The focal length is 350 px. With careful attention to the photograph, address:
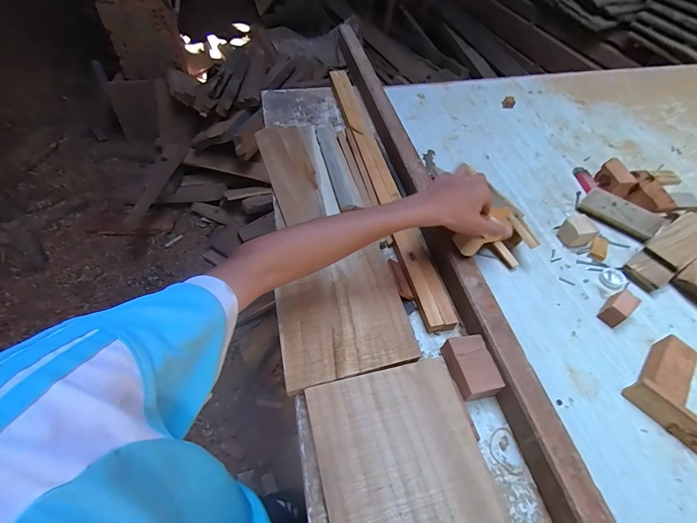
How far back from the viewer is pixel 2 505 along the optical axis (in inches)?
5.60

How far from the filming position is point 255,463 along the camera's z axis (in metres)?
1.029

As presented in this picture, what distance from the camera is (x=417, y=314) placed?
47.8 centimetres

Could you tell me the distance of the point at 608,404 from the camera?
1.366 ft

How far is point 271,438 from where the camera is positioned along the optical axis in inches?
41.84

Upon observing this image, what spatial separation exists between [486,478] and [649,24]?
2.018 meters

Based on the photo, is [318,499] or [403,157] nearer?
[318,499]

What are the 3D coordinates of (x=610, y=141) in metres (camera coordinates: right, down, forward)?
(0.550, -0.252, 0.740)

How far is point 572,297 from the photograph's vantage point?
509 millimetres

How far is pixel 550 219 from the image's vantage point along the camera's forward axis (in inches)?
23.70

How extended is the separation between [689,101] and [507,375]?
0.954m

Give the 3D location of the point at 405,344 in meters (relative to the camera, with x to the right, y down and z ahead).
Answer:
(0.069, 0.101, 0.430)

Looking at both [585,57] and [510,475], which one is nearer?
[510,475]

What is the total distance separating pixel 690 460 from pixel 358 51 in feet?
3.027

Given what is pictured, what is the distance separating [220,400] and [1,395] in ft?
3.447

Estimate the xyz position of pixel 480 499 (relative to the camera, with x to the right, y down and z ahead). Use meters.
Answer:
(0.127, 0.229, 0.339)

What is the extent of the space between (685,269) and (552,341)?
23.9 cm

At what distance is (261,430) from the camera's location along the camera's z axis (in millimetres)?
1071

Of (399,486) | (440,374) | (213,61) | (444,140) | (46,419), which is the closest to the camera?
(46,419)

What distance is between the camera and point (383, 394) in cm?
39.5

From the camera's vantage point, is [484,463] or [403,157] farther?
[403,157]

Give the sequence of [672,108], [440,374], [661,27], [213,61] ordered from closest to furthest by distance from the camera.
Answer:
[440,374] → [672,108] → [661,27] → [213,61]

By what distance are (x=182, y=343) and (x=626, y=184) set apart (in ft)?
2.362
